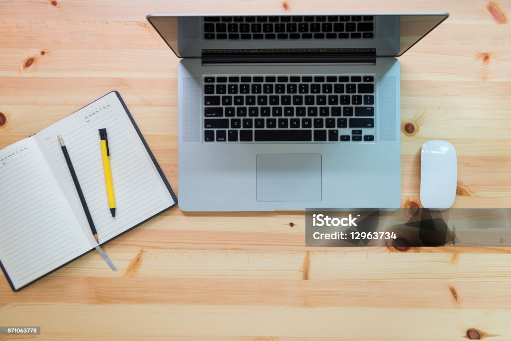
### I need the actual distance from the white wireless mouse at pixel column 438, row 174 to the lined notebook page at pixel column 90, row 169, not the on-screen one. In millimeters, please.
Best guess: 574 millimetres.

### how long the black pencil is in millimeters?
It's 188 millimetres long.

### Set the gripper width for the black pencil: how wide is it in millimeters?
Somewhere near 6 millimetres.

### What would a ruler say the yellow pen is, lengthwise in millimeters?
I'd put the yellow pen at 144 millimetres.

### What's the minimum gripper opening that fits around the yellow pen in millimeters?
About 12 millimetres across.

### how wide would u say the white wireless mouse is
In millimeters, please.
Probably around 60 millimetres.

